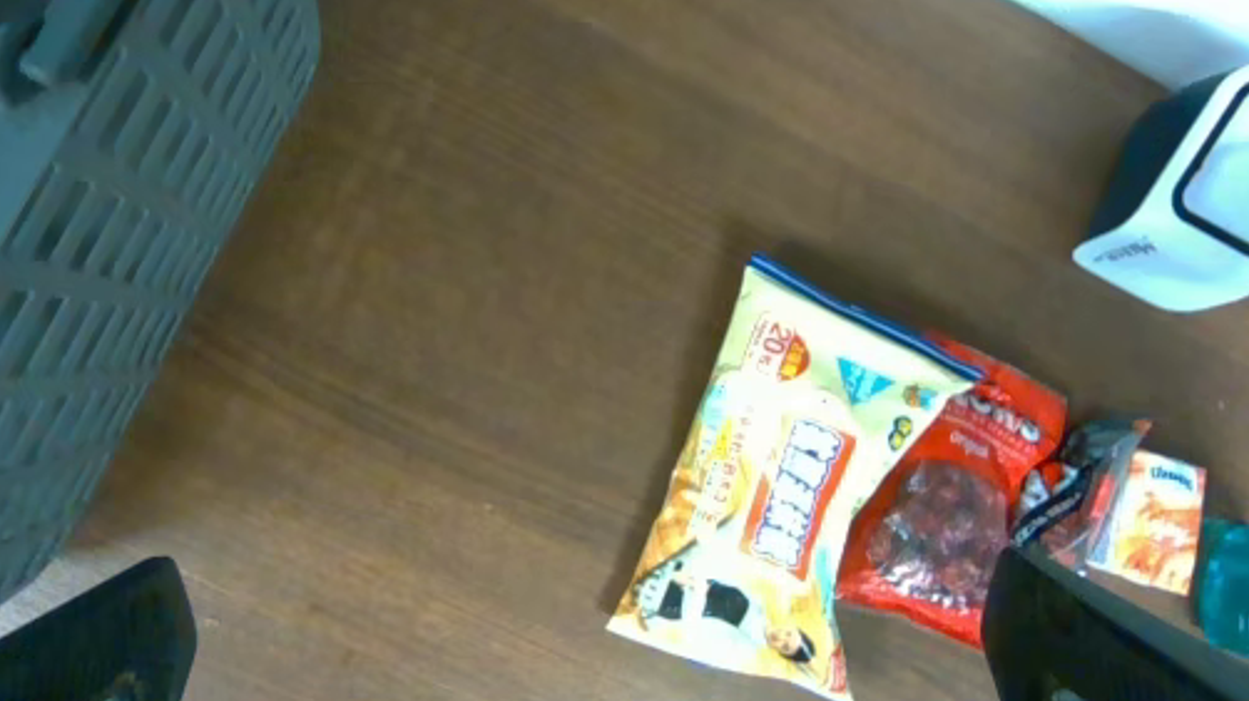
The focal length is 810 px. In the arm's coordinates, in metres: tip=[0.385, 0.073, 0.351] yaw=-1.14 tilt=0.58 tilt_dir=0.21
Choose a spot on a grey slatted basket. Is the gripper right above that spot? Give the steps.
Grey slatted basket: pixel (3, 257)
Where the gripper would land: (501, 444)
Gap right in the picture: about -0.141 m
Gap up in the picture: about 0.060 m
Picture right, in the arm's axes = (cos(yaw), sin(yaw)) = (cos(-1.14), sin(-1.14)) = (0.418, -0.909)
Picture up, in the arm's axes = (-sin(yaw), cos(yaw)) = (0.909, 0.418)
Move = gap right * picture right + gap up * picture up = -0.141 * (0.418, -0.909) + 0.060 * (0.909, 0.418) = (-0.004, 0.153) m
Target = tip + move = (0.385, 0.073) + (-0.004, 0.153) = (0.381, 0.226) m
Length of the move = sqrt((-0.004)^2 + 0.153^2) = 0.153 m
Lined up (within 0.02 m)? 0.153 >= 0.02, so no
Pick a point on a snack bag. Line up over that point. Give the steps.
Snack bag: pixel (832, 384)
Where the gripper would land: (501, 444)
Gap right in the picture: about 0.174 m
Gap up in the picture: about 0.034 m
Picture right, in the arm's axes = (cos(yaw), sin(yaw)) = (cos(-1.14), sin(-1.14)) = (0.418, -0.909)
Picture up, in the arm's axes = (-sin(yaw), cos(yaw)) = (0.909, 0.418)
Move = gap right * picture right + gap up * picture up = 0.174 * (0.418, -0.909) + 0.034 * (0.909, 0.418) = (0.104, -0.144) m
Target = tip + move = (0.385, 0.073) + (0.104, -0.144) = (0.489, -0.071) m
Length of the move = sqrt(0.104^2 + (-0.144)^2) = 0.178 m
Lined up before the move (within 0.02 m)? 0.178 >= 0.02, so no
